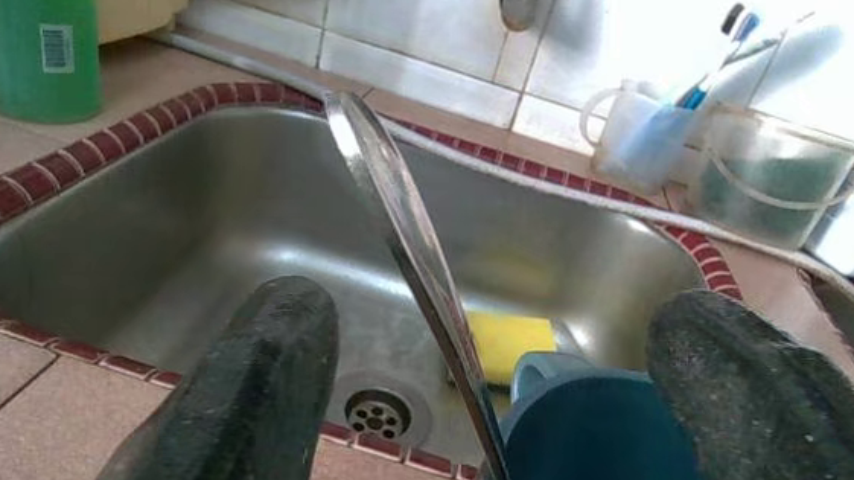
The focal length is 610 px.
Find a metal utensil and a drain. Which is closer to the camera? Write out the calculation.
Metal utensil: pixel (346, 116), depth ~ 6.6 cm
Drain: pixel (376, 412), depth ~ 46.3 cm
Depths: 6.6 < 46.3
Closer: metal utensil
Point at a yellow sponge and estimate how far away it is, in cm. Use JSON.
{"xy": [501, 336], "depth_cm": 52.8}
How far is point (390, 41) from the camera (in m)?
0.557
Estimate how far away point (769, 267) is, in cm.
47.4
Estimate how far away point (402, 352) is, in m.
0.518
